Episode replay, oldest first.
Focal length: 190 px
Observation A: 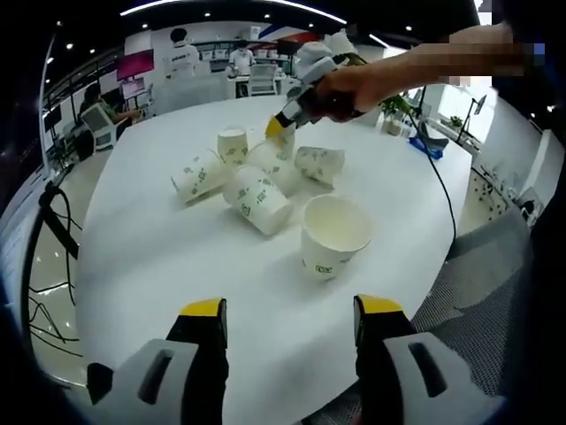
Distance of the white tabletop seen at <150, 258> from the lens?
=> 20.8 cm, roughly.
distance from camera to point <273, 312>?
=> Looks like 18.4 cm.
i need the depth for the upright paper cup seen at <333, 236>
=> I'd say 21.2 cm.
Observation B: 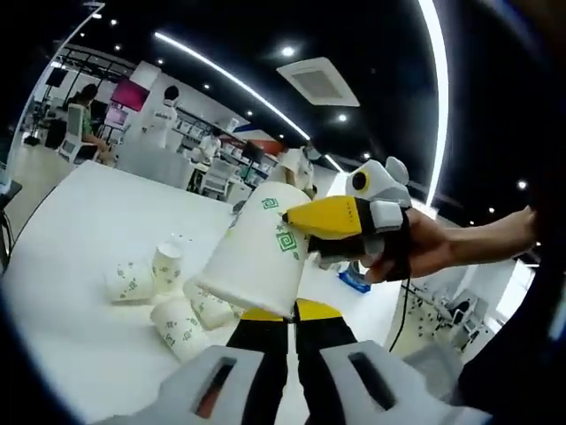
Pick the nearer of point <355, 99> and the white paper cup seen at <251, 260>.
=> The white paper cup seen at <251, 260> is nearer the lens.
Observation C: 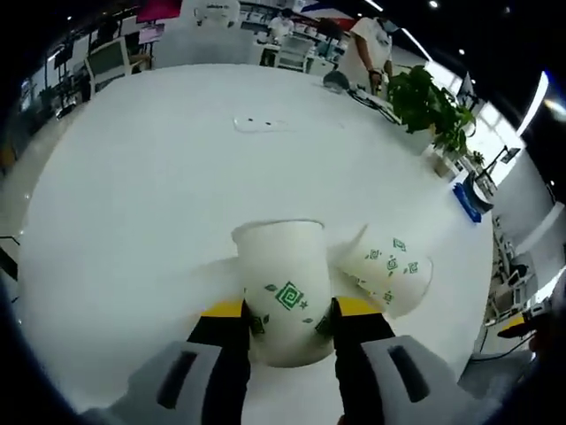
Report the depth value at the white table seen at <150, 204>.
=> 16.8 cm.
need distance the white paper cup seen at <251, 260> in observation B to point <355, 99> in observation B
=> 270.0 cm
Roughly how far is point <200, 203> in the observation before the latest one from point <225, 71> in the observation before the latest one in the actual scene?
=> It comes to 317.1 cm.
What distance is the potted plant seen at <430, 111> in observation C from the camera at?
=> The depth is 37.9 cm.
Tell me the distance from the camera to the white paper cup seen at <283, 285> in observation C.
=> It's about 8.6 cm away.
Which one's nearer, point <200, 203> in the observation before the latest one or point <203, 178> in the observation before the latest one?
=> Should be point <200, 203> in the observation before the latest one.
